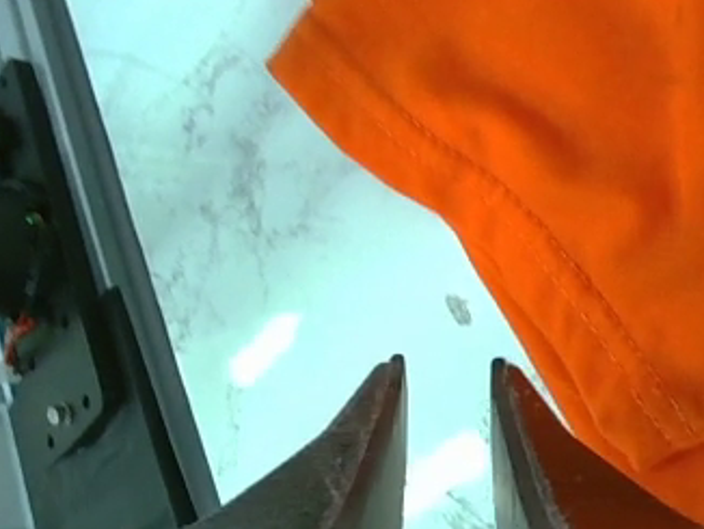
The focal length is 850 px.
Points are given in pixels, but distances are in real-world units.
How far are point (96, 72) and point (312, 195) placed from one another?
17.0 cm

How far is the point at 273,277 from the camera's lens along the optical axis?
300mm

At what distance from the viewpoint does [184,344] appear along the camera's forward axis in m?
0.343

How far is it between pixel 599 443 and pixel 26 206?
30.6 centimetres

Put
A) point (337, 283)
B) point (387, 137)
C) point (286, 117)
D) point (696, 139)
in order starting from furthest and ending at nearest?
point (286, 117) > point (337, 283) > point (387, 137) > point (696, 139)

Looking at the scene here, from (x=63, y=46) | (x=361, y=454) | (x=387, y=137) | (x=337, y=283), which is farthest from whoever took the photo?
(x=63, y=46)

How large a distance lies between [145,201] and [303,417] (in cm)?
13.1

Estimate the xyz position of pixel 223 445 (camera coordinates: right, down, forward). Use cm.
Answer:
(-4.7, 6.7, 32.1)

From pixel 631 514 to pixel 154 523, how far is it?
0.977 feet

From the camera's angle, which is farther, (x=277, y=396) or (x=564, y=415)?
(x=277, y=396)

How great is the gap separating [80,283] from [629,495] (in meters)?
0.340

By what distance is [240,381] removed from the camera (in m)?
0.313

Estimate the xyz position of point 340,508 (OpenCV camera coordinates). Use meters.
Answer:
(-0.001, 0.025, 0.088)

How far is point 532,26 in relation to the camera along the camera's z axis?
19.8 centimetres

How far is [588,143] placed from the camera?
186 mm

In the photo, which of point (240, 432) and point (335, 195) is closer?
point (335, 195)

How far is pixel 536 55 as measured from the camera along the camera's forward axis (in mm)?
197

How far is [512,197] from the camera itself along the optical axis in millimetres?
203

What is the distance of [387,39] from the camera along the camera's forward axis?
8.63 inches

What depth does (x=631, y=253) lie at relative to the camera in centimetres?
17.8

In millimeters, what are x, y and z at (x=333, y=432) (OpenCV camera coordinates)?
(-2, 22, 112)

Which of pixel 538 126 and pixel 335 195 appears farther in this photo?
pixel 335 195

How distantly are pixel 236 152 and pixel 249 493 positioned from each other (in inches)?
9.31
